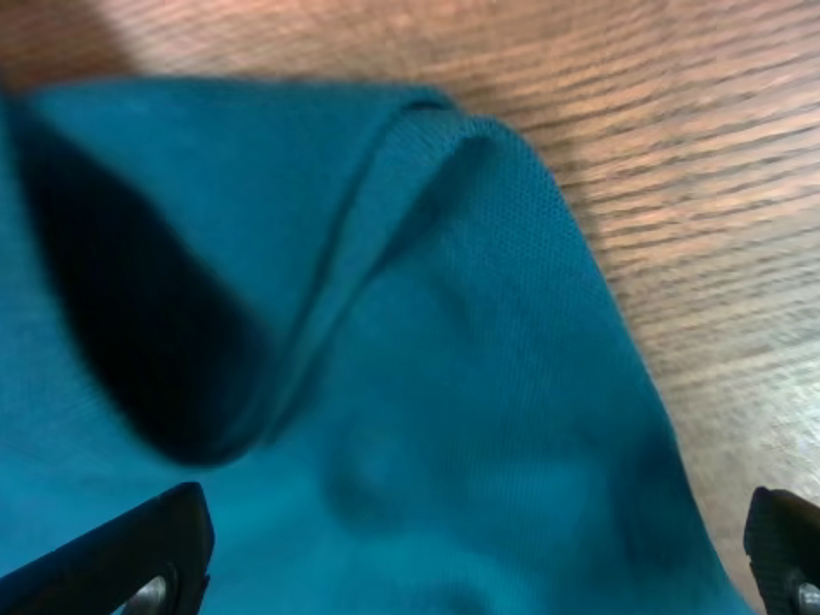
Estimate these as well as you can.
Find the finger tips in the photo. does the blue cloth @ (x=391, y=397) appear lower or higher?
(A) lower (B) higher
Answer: (B) higher
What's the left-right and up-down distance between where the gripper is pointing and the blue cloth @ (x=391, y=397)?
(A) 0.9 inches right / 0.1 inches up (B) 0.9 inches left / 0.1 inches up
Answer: (B) 0.9 inches left / 0.1 inches up
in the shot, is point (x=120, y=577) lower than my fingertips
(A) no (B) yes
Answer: (B) yes
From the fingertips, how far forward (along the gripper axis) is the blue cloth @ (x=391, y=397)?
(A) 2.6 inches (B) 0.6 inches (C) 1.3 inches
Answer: (C) 1.3 inches
